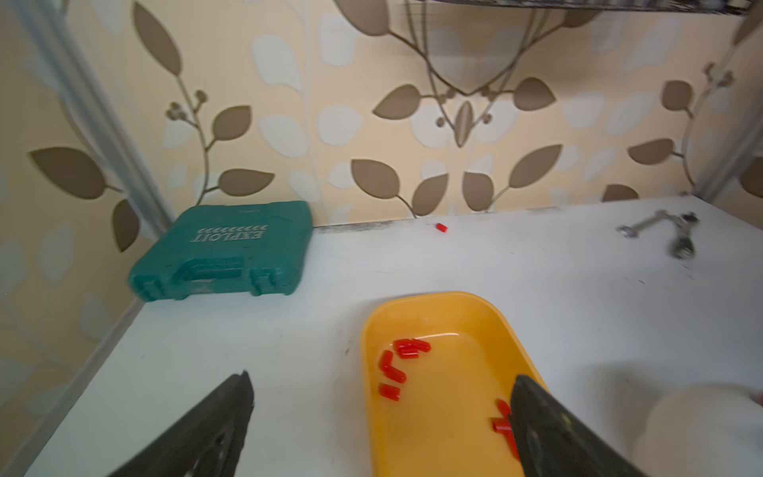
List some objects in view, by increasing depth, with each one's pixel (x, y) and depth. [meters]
small red plastic piece: [499, 425], 0.271 m
yellow plastic tray: [437, 422], 0.278 m
small red plastic piece: [390, 392], 0.297 m
small red plastic piece: [392, 373], 0.311 m
small red plastic piece: [387, 357], 0.328 m
green tool case: [257, 249], 0.415 m
metal wrench: [632, 231], 0.502 m

